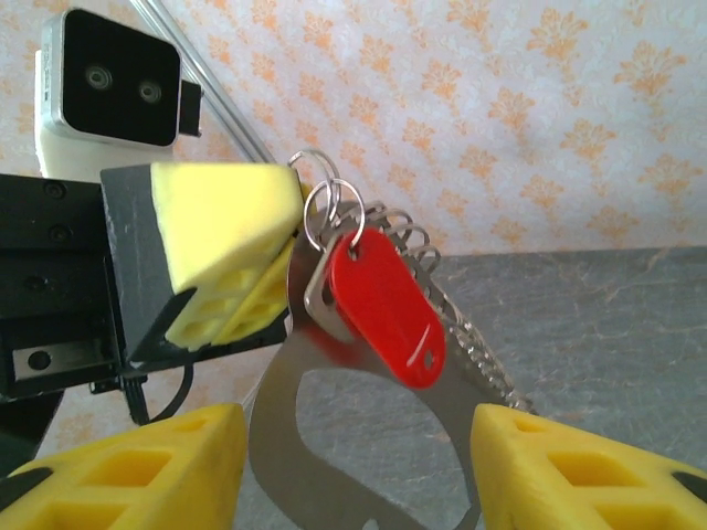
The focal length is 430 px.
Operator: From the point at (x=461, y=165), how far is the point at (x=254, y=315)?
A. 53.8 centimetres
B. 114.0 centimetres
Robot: A
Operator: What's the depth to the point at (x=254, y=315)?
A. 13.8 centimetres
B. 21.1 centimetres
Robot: A
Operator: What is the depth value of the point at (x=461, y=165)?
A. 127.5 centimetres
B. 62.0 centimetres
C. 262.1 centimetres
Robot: B
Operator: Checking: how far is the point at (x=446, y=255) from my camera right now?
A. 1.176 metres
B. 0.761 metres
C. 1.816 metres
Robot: B
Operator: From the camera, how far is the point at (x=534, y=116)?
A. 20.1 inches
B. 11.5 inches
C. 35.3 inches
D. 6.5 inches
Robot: A
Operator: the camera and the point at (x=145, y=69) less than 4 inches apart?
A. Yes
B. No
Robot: B
